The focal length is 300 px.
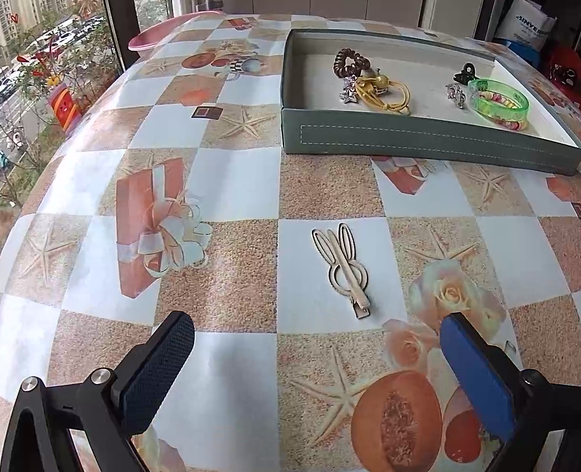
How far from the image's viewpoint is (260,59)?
310mm

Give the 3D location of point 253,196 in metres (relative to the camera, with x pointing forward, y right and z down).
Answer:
(0.179, -0.023, -0.024)

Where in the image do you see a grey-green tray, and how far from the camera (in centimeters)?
[426, 138], 18.2 centimeters

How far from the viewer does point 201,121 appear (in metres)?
0.23

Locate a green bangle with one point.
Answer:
(499, 97)

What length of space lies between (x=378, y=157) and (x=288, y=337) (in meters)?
0.14

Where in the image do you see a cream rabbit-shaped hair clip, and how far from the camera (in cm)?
[344, 265], 15.1 cm

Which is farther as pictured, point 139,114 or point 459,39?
point 459,39

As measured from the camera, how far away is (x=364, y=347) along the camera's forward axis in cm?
12.6

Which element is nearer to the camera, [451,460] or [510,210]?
[451,460]

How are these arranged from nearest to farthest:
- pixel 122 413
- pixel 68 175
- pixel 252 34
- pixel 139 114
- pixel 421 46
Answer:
1. pixel 122 413
2. pixel 68 175
3. pixel 139 114
4. pixel 421 46
5. pixel 252 34

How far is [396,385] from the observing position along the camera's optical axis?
11.4 cm

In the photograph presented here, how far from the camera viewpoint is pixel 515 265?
144 mm

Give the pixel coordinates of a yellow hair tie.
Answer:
(383, 93)

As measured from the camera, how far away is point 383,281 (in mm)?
144

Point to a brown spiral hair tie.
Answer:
[352, 61]

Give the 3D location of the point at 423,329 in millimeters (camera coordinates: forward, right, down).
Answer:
(128, 64, 46)

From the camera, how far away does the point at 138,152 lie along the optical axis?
202mm

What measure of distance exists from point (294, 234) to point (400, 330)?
0.08 meters

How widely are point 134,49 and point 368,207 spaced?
1.07m

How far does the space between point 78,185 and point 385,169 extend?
9.02 inches

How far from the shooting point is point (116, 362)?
0.12 metres
